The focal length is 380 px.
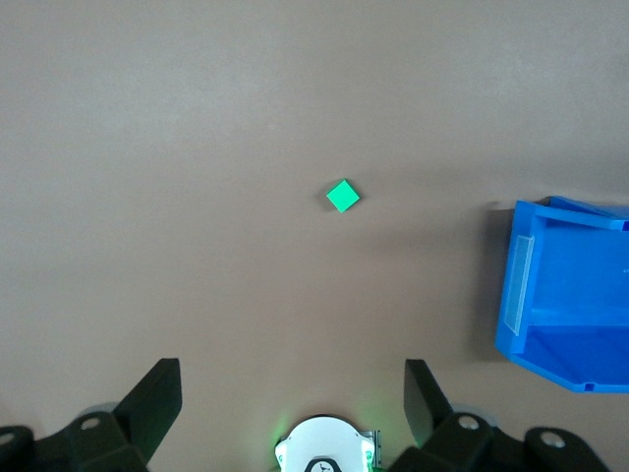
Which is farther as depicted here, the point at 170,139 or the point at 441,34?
the point at 170,139

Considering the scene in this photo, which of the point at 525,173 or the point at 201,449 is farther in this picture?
the point at 201,449

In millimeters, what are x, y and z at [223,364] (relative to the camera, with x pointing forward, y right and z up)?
(673, -166, -220)

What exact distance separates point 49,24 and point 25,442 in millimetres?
645

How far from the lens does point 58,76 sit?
55.5 cm

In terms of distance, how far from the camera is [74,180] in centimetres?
59.5

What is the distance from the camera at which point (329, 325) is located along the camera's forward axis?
647 mm

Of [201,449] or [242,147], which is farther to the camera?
[201,449]

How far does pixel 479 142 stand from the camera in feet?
1.847

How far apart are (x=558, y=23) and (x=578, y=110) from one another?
123 mm

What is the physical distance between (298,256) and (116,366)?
393mm

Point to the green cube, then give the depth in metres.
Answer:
(342,195), 0.554 metres

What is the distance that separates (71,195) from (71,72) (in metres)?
0.184

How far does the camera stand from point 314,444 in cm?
68.3

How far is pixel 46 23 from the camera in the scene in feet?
1.763

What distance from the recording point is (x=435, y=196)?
586 millimetres

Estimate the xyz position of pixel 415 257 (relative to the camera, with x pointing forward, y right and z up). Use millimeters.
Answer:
(612, 157, -27)

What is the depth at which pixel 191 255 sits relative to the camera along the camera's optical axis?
2.039 ft
